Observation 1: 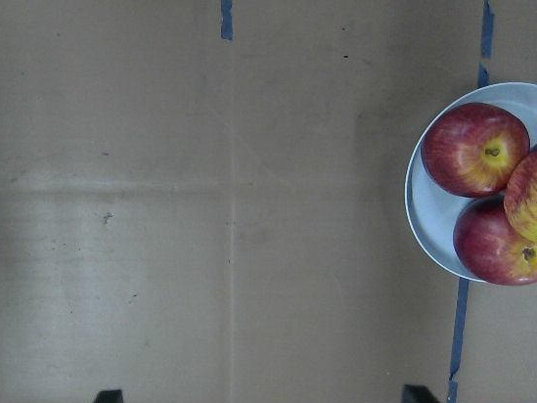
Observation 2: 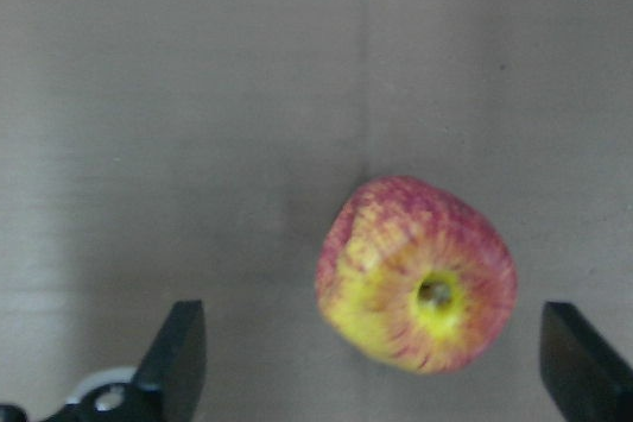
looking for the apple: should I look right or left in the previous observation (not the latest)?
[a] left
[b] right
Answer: [b] right
